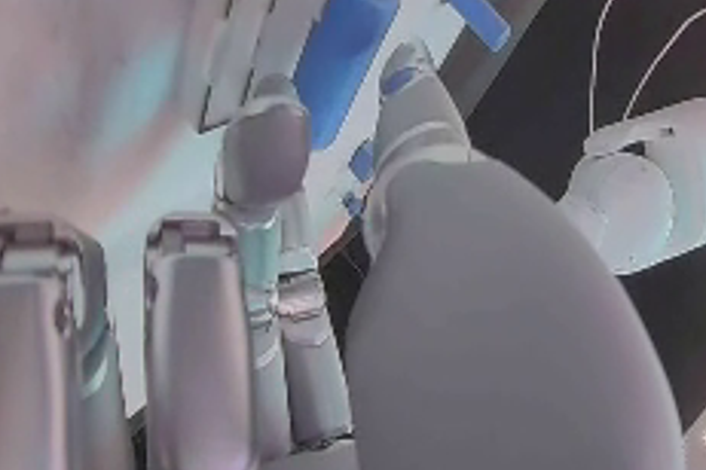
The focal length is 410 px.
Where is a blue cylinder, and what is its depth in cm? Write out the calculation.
Pixel: (359, 7)
Edges: (309, 39), (367, 67)
Size in pixels = √((367 − 309)² + (67 − 39)²) = 64 px
True size ≈ 2.2 cm
Distance from the camera = focal length × true size ÷ size in pixels = 410 × 2.2 ÷ 64 = 14.1 cm
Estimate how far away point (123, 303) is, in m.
0.17
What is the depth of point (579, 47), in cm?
62.0
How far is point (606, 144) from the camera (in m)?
0.33
